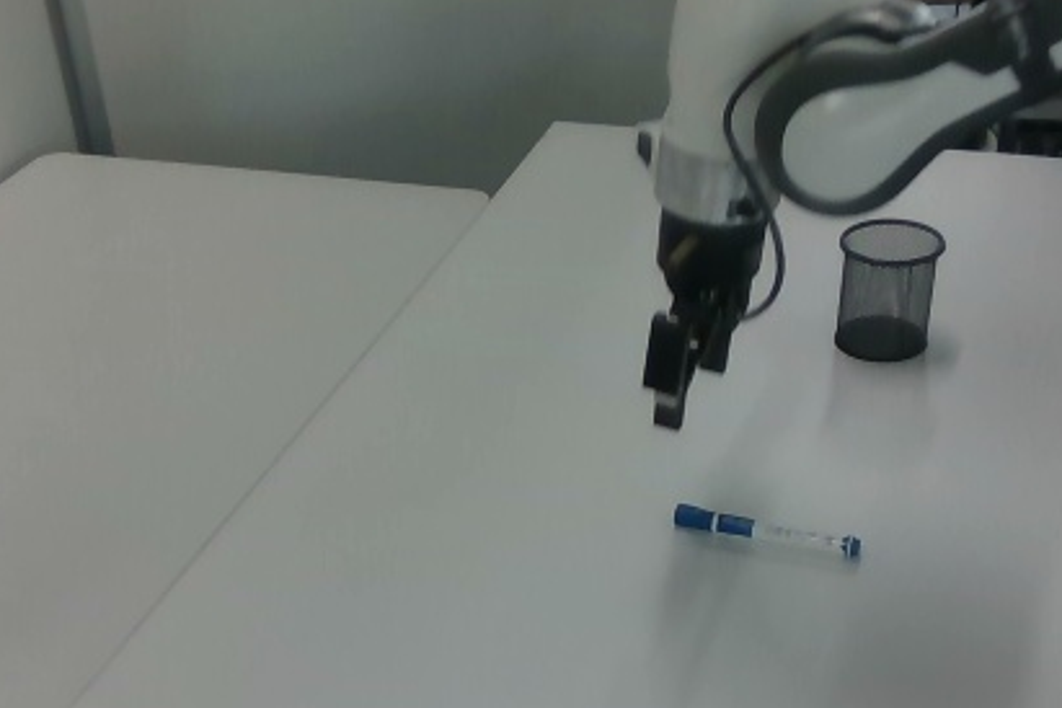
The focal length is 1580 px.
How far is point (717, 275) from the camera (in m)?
1.09
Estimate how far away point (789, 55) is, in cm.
99.4
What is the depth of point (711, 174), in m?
1.04
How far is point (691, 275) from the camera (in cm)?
109.3
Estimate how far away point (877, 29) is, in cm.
93.5
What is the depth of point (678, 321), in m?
1.09
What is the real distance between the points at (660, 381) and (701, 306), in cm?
5.9
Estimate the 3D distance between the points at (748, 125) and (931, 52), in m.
0.16
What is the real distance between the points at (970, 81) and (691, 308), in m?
0.28
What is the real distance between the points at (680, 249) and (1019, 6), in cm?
29.1
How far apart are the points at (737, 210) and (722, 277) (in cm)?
5.4
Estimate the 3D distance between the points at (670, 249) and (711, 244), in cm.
3.3
